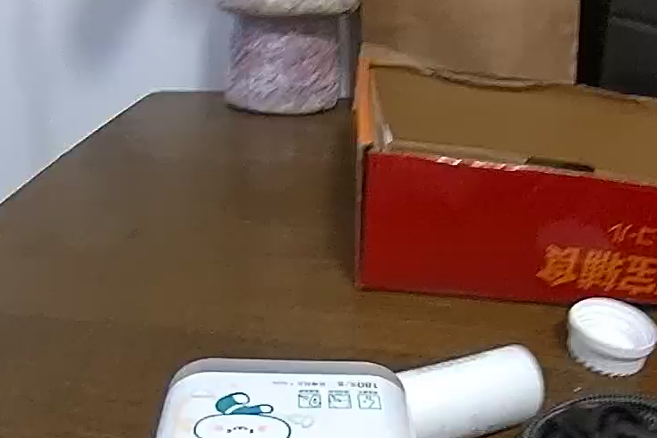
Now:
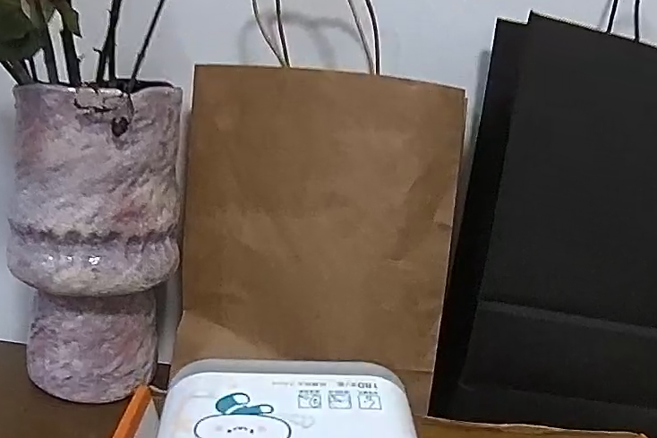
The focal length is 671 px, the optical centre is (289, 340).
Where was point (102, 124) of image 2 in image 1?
out of view
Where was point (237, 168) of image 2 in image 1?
out of view
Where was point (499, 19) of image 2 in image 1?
out of view
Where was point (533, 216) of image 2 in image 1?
out of view
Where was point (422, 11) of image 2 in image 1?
out of view
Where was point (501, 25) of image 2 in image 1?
out of view
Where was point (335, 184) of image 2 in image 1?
out of view
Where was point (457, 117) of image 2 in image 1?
out of view
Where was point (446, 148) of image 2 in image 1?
out of view
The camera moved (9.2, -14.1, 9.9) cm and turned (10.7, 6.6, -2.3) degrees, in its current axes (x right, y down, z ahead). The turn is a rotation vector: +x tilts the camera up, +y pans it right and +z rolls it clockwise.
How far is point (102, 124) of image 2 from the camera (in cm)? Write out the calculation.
Same point in image 1: out of view, so can't triangulate
Estimated depth ≈ 40.7 cm
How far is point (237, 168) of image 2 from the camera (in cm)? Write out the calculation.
Same point in image 1: out of view, so can't triangulate
Estimated depth ≈ 48.2 cm
